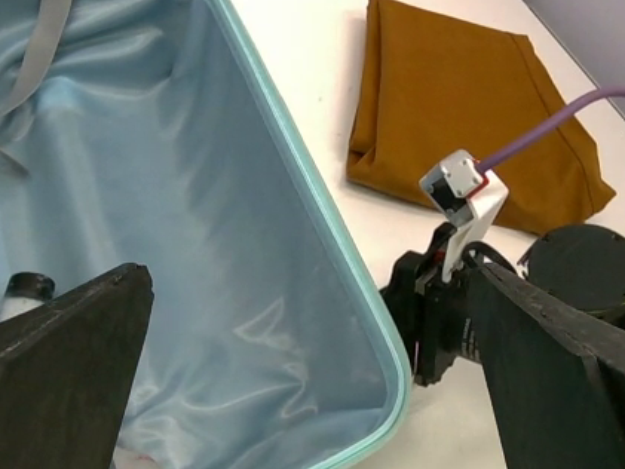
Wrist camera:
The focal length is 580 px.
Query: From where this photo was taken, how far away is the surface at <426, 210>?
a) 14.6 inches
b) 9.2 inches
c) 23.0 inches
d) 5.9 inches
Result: c
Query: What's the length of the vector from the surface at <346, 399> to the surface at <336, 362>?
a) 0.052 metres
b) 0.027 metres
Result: b
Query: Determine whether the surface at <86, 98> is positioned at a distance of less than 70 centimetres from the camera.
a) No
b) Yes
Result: b
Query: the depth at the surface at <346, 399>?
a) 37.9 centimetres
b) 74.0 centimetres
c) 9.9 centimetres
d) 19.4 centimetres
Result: a
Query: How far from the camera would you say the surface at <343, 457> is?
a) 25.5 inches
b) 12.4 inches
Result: b
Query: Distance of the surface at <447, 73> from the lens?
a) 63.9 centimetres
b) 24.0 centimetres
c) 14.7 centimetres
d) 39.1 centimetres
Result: a
